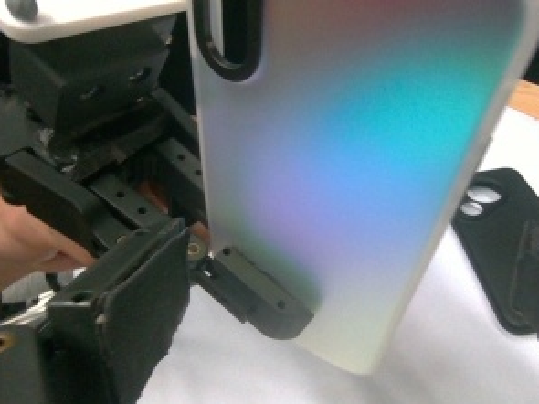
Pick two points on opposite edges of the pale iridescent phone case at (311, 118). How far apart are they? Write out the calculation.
Actual span ~ 6.4 cm
Opposite edges: (195, 60), (461, 193)
Apparent span = sqrt((461 - 195)**2 + (193 - 60)**2) = 297 px
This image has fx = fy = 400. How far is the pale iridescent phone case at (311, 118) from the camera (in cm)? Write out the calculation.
Distance = focal length * actual span / apparent span = 400 * 6.4 / 297 = 8.6 cm
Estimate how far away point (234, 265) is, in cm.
12.8
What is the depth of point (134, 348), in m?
0.08
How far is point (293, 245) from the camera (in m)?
0.11
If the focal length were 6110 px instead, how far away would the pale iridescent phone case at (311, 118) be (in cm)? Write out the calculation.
Distance = focal length * actual span / apparent span = 6110 * 6.4 / 297 = 131.7 cm
